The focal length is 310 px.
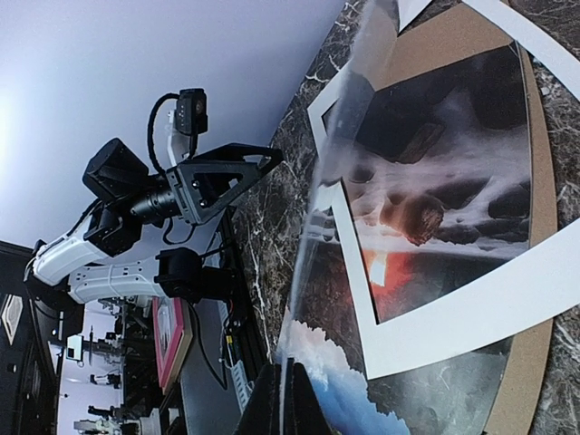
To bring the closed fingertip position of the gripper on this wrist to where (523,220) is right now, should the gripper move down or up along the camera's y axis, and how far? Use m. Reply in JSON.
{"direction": "up", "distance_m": 0.050}

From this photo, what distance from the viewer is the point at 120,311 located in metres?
3.339

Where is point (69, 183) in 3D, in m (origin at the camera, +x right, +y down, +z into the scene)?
(-0.473, -0.077, 0.578)

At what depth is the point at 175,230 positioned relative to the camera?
28.52 inches

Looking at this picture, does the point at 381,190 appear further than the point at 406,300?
Yes

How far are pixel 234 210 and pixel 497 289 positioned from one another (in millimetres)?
580

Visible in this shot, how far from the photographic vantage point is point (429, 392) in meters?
0.208

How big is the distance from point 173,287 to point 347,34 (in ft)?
1.680

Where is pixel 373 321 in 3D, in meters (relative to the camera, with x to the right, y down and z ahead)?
(0.090, 0.101, 0.283)

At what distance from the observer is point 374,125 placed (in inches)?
13.59

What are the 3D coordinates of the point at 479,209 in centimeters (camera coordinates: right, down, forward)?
(15.8, -0.7, 21.3)

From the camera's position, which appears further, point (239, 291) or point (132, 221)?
point (239, 291)

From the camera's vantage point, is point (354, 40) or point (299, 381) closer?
point (299, 381)

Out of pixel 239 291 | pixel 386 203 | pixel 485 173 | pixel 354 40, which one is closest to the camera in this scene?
pixel 485 173

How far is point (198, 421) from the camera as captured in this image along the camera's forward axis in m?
0.631

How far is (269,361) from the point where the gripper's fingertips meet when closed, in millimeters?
374

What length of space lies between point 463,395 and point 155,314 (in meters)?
1.086

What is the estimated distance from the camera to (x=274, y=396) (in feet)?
0.237

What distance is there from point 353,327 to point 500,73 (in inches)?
11.20

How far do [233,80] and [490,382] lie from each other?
0.595m

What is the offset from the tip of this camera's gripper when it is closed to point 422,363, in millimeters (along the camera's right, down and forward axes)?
(118, 70, 128)

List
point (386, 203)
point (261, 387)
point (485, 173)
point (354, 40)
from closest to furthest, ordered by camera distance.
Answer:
1. point (261, 387)
2. point (485, 173)
3. point (386, 203)
4. point (354, 40)

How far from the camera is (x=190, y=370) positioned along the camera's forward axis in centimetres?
74.1

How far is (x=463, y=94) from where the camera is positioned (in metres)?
0.241

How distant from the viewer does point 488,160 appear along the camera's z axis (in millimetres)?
211

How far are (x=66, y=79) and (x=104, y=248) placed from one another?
34.7 centimetres

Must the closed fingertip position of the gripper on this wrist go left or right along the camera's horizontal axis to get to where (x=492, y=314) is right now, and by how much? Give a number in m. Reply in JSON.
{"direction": "right", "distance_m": 0.153}
